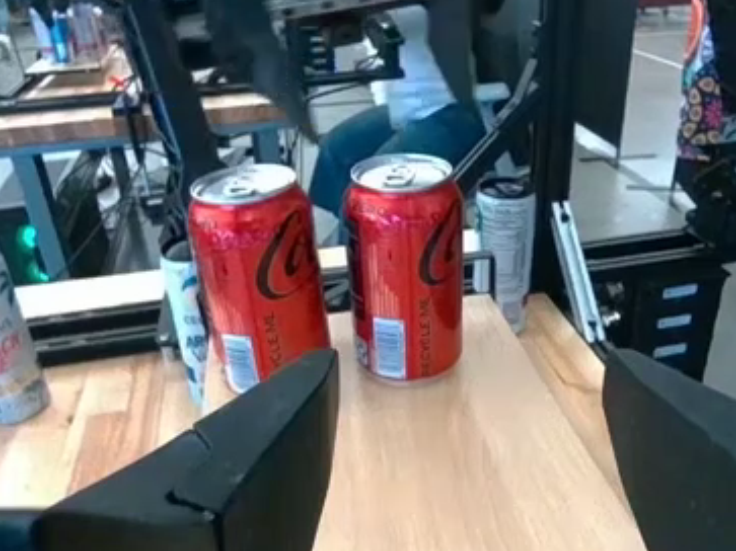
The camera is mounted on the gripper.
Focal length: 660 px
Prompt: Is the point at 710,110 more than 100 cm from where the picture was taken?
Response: yes

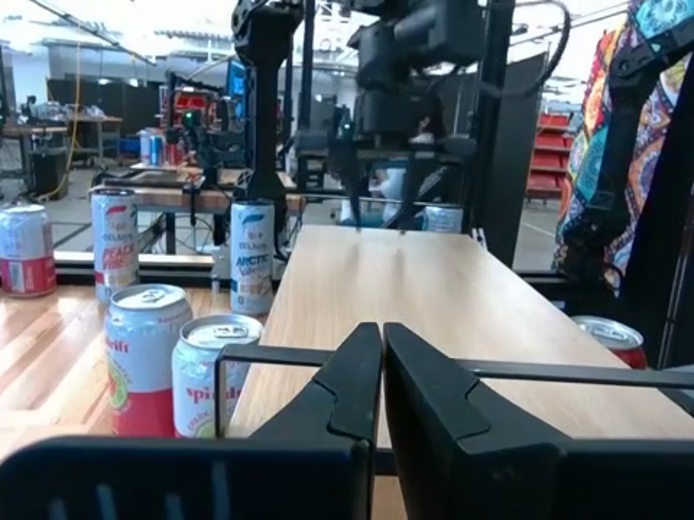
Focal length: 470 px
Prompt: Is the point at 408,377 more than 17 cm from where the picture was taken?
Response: no

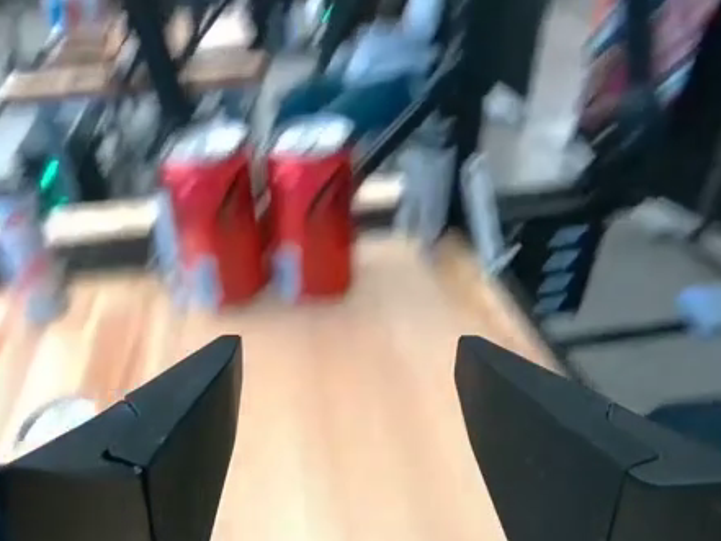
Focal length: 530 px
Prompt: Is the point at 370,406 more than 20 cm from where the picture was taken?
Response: yes

